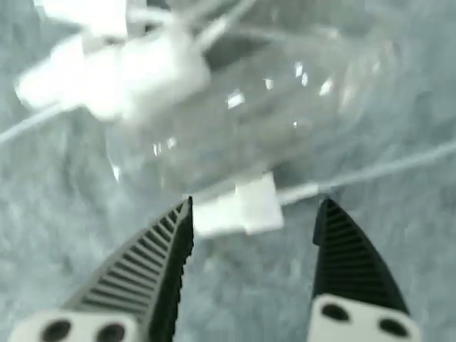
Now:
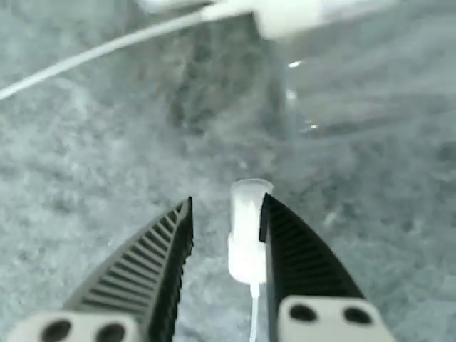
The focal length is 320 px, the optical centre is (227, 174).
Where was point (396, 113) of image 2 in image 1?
[249, 163]
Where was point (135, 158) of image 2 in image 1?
[36, 222]
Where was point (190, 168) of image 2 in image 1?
[83, 227]
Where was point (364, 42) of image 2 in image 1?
[207, 108]
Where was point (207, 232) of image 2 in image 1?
hidden
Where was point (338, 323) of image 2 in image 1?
on the gripper
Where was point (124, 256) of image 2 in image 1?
on the gripper
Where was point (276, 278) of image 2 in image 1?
on the gripper
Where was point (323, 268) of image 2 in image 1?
on the gripper
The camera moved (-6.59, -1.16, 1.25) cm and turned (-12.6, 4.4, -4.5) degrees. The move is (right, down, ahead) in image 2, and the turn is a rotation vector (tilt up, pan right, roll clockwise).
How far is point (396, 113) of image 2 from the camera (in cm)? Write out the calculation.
Same point in image 1: (249, 163)
Lens distortion: small
Corrected for the turn = (249, 163) rotated by (12.6, -4.4, 4.5) degrees = (228, 92)
Disparity in x = 228 − 396 = -168 px
Pixels from centre = 228 − 227 = 1 px
Depth = (focal length × move right − pixels from centre × move ahead) ÷ disparity = (320 × (-6.59) − 1 × 1.25) ÷ (-168) = (-2108.8 − 1.25) ÷ (-168) = -2110.05 ÷ (-168) = 12.6 cm
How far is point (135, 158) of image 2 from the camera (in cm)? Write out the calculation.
Same point in image 1: (36, 222)
Lens distortion: small
Corrected for the turn = (36, 222) rotated by (12.6, -4.4, 4.5) degrees = (1, 135)
Disparity in x = 1 − 135 = -134 px
Pixels from centre = 1 − 227 = -226 px
Depth = (focal length × move right − pixels from centre × move ahead) ÷ disparity = (320 × (-6.59) − (-226) × 1.25) ÷ (-134) = (-2108.8 − (-282.5)) ÷ (-134) = -1826.3 ÷ (-134) = 13.6 cm
